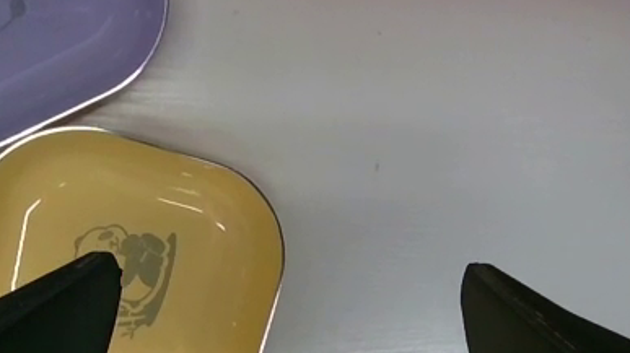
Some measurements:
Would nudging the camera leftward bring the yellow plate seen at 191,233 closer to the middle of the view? yes
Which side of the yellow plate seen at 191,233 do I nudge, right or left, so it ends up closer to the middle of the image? left
